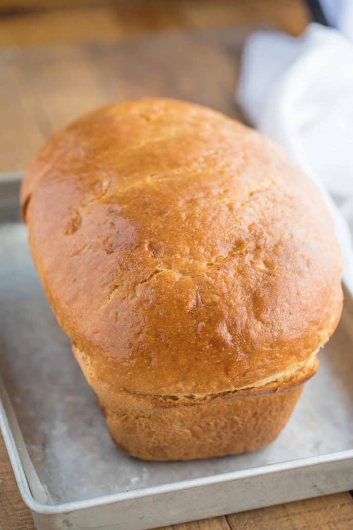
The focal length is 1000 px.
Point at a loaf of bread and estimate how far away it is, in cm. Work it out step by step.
Location: (184, 274)
Edges: (116, 107), (253, 446)
Size in the image = sqrt((253 - 116)^2 + (446 - 107)^2) = 366 px
Real size: about 17.5 cm
Depth = focal length * real size / size in the image = 1000 * 17.5 / 366 = 47.8 cm
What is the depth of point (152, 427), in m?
0.487
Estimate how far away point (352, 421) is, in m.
0.541
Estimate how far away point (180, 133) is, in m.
0.532
